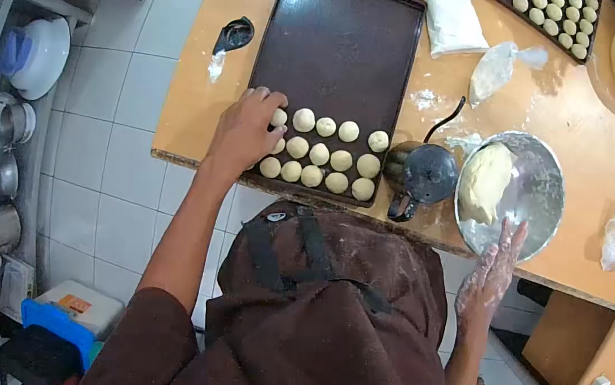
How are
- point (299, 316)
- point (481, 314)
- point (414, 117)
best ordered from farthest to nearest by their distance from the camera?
1. point (414, 117)
2. point (481, 314)
3. point (299, 316)

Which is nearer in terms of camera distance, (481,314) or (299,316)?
(299,316)

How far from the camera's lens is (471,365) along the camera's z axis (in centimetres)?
39.3

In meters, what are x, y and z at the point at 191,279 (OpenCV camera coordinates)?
(-0.134, 0.096, 0.374)

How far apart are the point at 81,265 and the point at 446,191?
1.540 meters

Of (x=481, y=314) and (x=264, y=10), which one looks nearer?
(x=481, y=314)

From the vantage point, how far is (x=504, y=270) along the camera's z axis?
414mm

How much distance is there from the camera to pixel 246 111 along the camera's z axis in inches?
17.79

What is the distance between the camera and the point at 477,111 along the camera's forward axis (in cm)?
54.7

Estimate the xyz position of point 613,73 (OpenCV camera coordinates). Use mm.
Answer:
(677, -303, 525)

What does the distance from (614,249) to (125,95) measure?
5.534 feet

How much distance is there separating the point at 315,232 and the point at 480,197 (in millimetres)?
254

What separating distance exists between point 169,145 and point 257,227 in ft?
0.759

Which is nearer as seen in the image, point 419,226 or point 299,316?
point 299,316

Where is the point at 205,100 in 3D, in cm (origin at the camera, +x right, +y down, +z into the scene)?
(-17.0, -15.5, 54.8)

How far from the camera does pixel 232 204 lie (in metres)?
1.320

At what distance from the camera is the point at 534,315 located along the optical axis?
1165mm

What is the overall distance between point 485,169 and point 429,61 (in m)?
0.208

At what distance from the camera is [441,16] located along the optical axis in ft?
1.633

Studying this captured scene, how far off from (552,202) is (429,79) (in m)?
0.311

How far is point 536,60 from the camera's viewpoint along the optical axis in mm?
531

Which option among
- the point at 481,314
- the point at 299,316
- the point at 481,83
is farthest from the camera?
the point at 481,83

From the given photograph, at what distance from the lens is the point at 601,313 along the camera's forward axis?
3.051 feet
